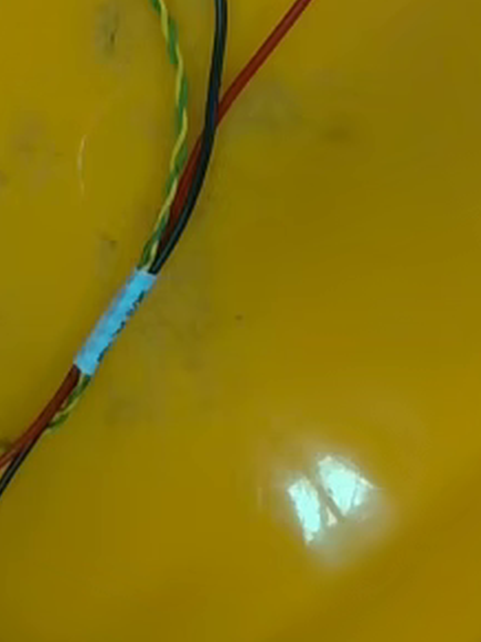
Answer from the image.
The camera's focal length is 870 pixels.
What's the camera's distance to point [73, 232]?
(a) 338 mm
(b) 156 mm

b

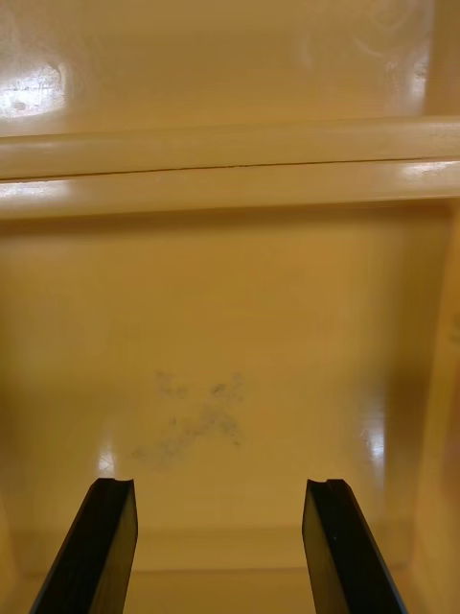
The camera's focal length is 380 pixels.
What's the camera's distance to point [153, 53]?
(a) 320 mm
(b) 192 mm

b

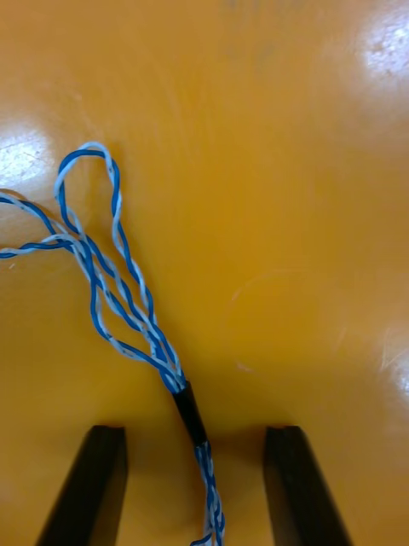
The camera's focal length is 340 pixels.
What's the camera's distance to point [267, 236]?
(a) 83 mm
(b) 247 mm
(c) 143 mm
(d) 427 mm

a

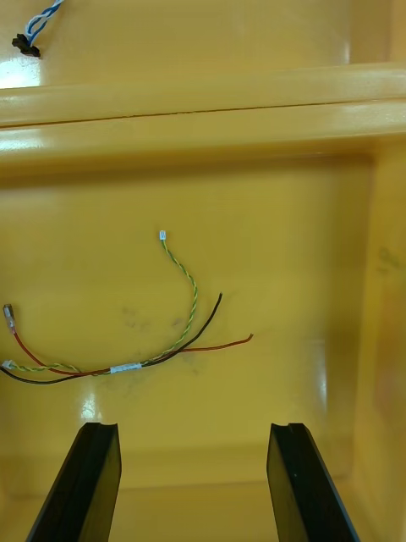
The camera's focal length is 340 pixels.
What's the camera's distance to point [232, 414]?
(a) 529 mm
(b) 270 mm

b

